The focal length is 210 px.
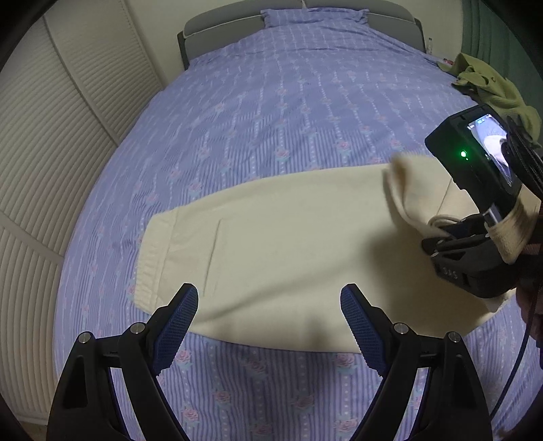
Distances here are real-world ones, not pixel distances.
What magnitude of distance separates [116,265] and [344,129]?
46.4 cm

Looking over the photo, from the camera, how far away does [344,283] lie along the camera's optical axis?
0.202 metres

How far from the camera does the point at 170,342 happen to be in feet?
0.244

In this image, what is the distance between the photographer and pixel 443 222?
159 millimetres

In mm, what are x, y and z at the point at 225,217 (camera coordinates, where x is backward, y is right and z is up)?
(-271, -58, 18)

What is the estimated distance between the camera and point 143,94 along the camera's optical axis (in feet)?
3.974

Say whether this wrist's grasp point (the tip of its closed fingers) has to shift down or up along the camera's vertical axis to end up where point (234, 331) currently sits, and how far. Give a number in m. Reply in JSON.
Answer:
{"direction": "down", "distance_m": 0.070}

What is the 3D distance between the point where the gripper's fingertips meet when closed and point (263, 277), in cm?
9.3

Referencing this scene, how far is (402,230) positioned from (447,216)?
6.4cm

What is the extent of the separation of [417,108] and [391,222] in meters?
0.359

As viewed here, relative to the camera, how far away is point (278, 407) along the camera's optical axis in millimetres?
158

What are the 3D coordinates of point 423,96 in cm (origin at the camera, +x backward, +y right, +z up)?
(-35.4, 41.7, 36.2)

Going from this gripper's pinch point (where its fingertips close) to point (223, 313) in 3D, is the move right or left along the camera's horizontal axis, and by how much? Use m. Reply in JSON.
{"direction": "left", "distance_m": 0.049}

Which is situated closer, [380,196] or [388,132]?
[380,196]

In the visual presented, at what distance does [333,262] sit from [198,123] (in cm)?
42.8

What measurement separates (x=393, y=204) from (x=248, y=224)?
18.8cm

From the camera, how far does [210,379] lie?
18.5cm

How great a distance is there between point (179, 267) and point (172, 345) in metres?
0.186

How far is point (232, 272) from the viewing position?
0.761 feet

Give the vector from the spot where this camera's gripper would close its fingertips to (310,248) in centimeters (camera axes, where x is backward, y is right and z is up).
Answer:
(-9.8, 4.6, 1.5)

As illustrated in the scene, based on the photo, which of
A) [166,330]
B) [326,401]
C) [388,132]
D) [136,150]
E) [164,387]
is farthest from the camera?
[136,150]

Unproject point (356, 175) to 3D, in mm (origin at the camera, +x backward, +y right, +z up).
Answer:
(-263, 122, 77)

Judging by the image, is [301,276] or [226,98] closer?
[301,276]

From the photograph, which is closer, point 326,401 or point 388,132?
point 326,401

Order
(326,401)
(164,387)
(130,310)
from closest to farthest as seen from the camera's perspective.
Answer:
(326,401)
(164,387)
(130,310)

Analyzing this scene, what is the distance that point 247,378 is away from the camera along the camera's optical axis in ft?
0.592

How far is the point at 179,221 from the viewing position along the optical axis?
28.1 centimetres
